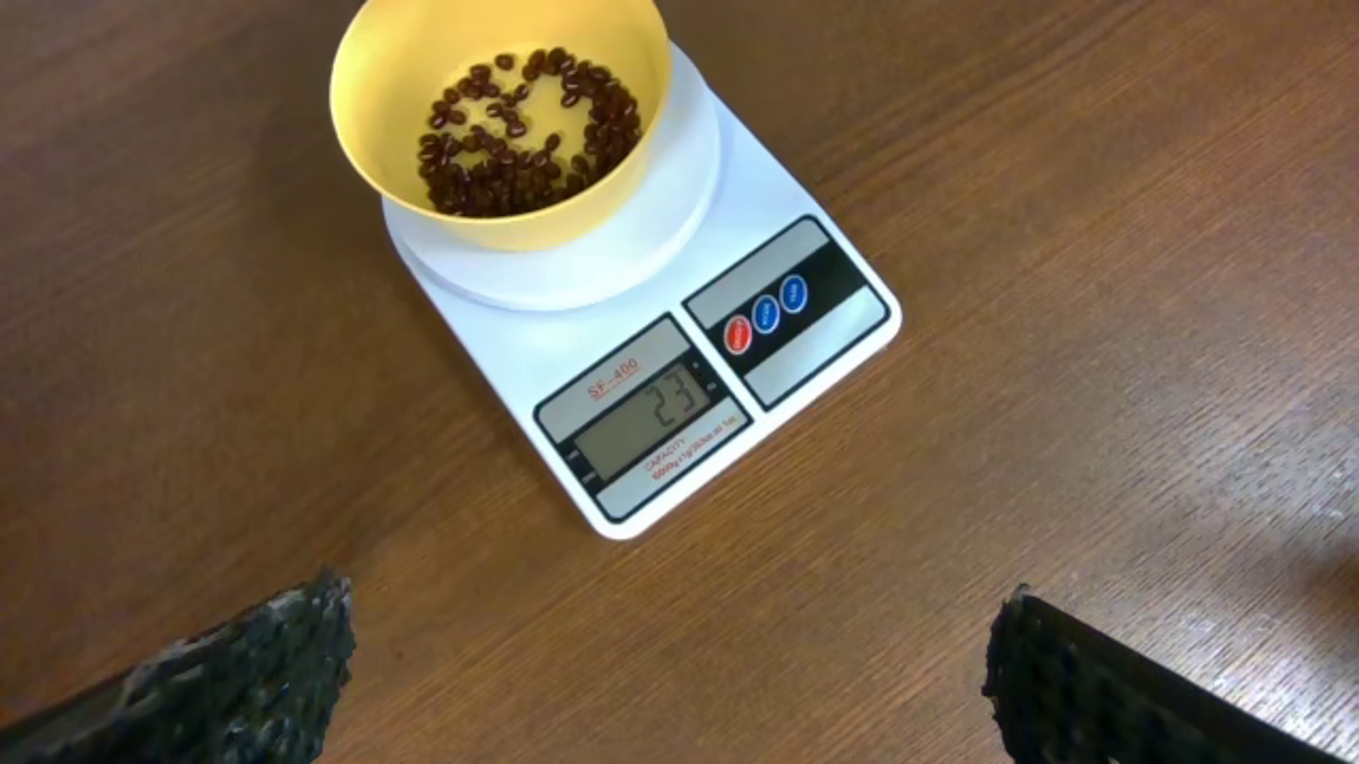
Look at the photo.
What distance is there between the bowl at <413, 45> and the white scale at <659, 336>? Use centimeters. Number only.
14.8
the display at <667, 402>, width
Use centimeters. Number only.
2.1
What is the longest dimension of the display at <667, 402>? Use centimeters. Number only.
5.2
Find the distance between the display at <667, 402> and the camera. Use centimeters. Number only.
27.1
